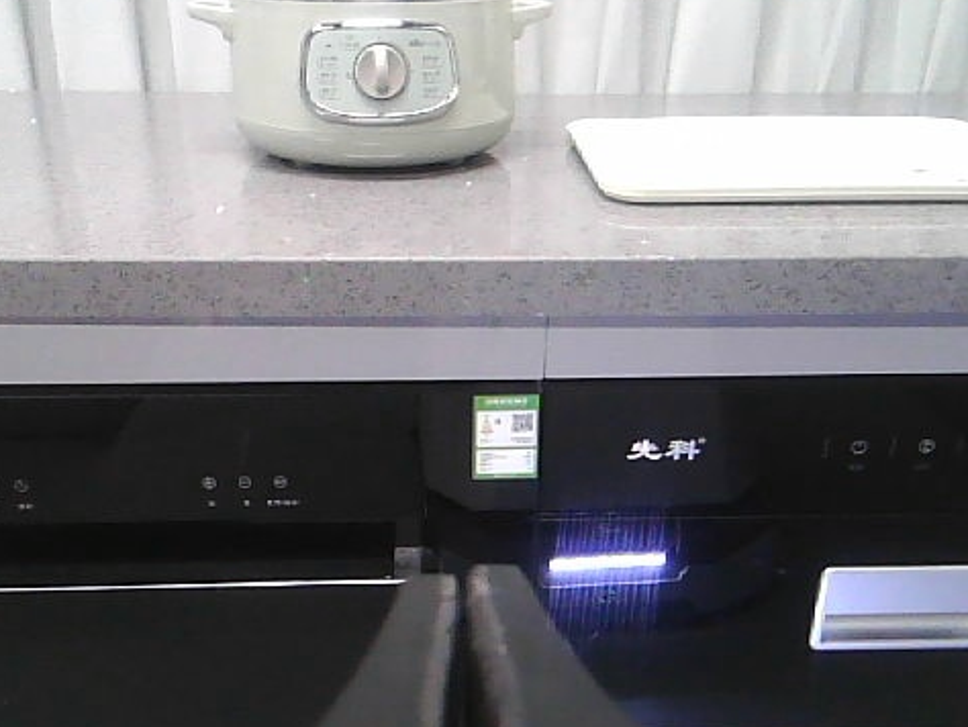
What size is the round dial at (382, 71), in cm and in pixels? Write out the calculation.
Physical span ≈ 4.0 cm
Edges: (354, 71), (407, 71)
Apparent span = 407 - 354 = 53 px
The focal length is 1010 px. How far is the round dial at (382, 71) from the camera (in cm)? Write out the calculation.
Depth = focal length * physical span / apparent span = 1010 * 4.0 / 53 = 76.2 cm
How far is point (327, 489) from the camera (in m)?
0.703
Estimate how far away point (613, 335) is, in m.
0.660
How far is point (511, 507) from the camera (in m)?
0.713
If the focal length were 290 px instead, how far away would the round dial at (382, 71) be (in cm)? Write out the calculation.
Depth = focal length * physical span / apparent span = 290 * 4.0 / 53 = 21.9 cm
